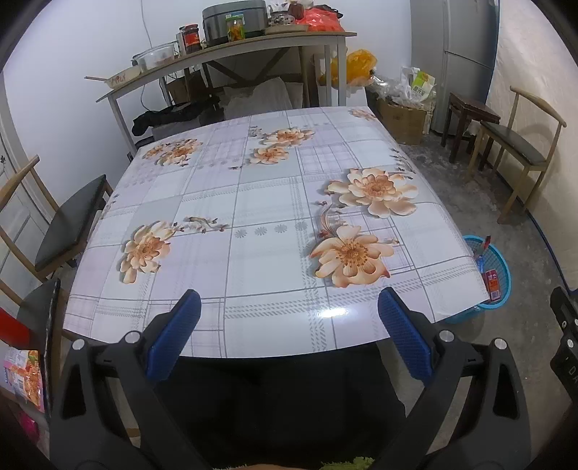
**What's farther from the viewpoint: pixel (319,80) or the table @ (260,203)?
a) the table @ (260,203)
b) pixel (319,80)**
b

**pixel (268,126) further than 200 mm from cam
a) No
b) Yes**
b

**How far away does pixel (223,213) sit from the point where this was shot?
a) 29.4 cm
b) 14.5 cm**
a

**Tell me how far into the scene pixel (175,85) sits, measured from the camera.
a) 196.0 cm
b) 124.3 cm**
b

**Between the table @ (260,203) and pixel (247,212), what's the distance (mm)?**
23 mm

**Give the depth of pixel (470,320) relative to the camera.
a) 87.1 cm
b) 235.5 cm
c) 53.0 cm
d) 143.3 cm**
c

